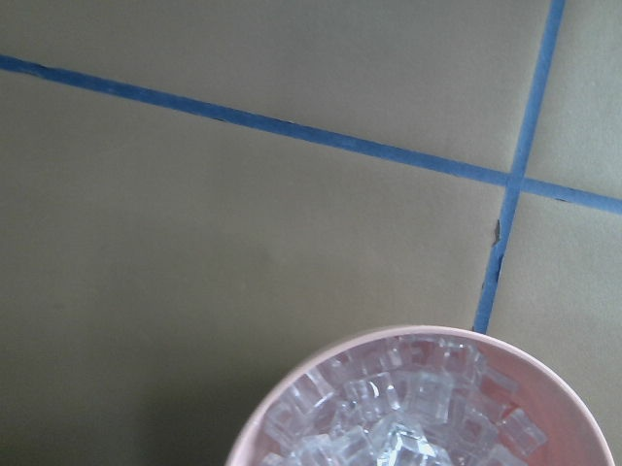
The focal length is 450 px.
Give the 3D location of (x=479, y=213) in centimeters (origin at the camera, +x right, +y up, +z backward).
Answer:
(11.9, 1.3, -31.8)

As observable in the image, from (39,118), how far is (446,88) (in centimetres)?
28.4

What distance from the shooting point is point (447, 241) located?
318 mm

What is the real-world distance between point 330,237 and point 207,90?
0.13 m

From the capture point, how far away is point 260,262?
1.032ft

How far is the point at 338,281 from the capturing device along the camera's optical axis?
1.037ft

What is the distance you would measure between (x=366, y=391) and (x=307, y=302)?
3.09 inches

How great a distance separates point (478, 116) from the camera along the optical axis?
317 mm

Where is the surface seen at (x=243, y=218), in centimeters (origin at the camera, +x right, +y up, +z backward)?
(-4.8, 0.9, -31.4)

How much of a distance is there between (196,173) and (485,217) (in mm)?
205

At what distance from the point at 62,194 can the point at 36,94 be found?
0.07m

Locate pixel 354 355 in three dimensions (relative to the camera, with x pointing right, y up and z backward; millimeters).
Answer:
(24, -71, -257)

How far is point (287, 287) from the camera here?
12.41 inches

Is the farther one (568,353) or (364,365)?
(568,353)

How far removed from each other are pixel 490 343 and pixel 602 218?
171 mm

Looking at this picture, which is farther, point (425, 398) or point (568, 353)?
point (568, 353)

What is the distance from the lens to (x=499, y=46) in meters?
0.32

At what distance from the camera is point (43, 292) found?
31.0 centimetres

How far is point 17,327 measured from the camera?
0.31 m

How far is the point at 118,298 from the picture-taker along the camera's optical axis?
31.2 centimetres
